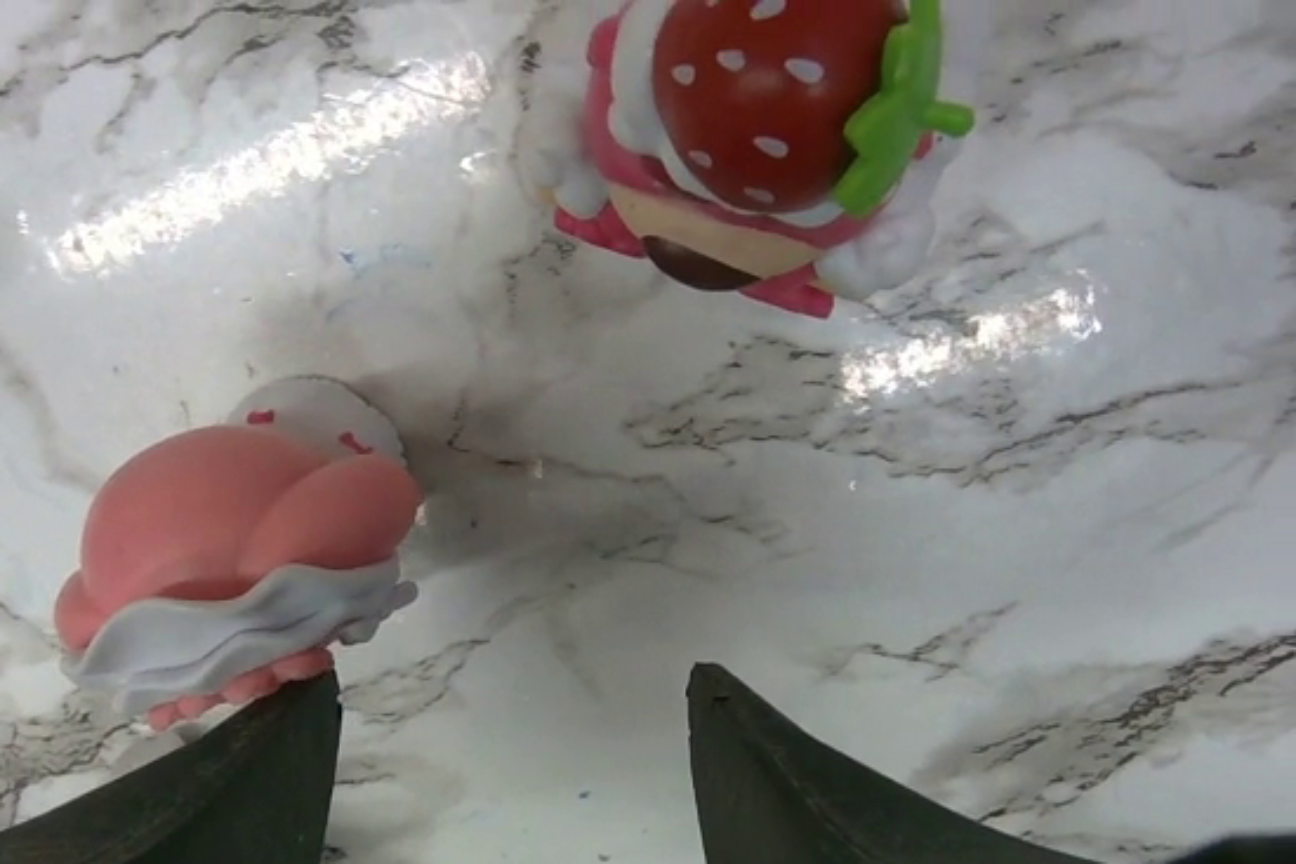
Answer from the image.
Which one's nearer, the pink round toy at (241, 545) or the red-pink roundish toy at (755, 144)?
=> Closer: the red-pink roundish toy
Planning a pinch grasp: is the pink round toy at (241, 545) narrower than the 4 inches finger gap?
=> yep
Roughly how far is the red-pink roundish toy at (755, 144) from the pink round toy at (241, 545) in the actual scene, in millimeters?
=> About 80 millimeters.
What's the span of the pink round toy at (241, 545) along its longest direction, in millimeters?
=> My estimate is 56 millimeters.
